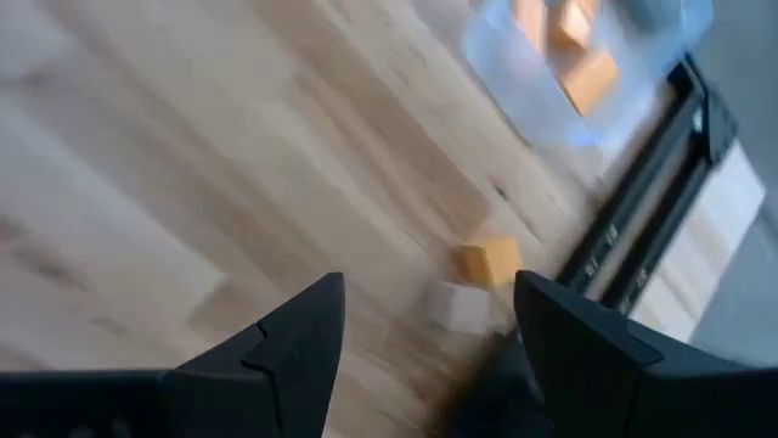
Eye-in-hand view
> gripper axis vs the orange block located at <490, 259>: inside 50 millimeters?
No
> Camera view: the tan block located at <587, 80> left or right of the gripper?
Right, I think.
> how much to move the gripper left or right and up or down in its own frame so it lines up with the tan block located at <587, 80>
Move 14.4 centimeters right and 5.0 centimeters up.
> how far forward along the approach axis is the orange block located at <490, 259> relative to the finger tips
15.8 centimeters in the pointing direction.
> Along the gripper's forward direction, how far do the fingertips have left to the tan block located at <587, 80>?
Around 24.0 centimeters forward.
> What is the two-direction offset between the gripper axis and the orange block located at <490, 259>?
Shift 5.7 centimeters right and 6.9 centimeters down.
